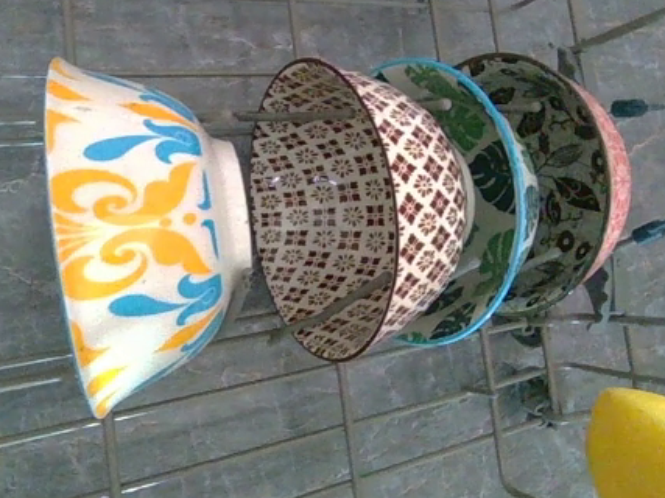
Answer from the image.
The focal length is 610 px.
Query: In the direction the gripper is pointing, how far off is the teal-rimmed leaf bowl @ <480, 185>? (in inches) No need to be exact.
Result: 6 inches
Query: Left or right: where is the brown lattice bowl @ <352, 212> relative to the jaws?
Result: Right
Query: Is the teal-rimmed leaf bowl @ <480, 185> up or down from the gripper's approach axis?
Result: Down
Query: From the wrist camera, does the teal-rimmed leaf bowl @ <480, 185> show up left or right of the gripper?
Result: Right
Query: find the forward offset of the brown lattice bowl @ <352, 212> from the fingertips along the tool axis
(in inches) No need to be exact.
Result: 7 inches
